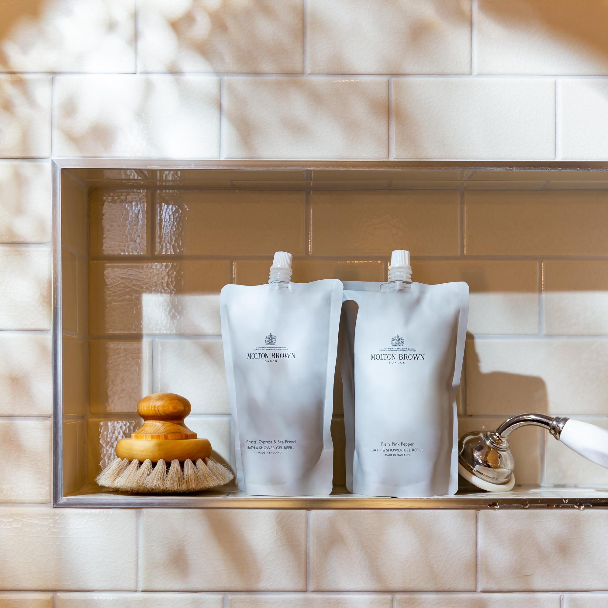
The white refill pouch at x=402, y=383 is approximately 111 mm in width.
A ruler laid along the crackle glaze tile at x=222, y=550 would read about 151 mm.
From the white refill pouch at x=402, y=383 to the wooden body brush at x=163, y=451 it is 234 mm.
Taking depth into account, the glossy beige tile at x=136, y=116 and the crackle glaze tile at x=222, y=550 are 413 mm apart.
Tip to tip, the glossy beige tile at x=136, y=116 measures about 154 mm.
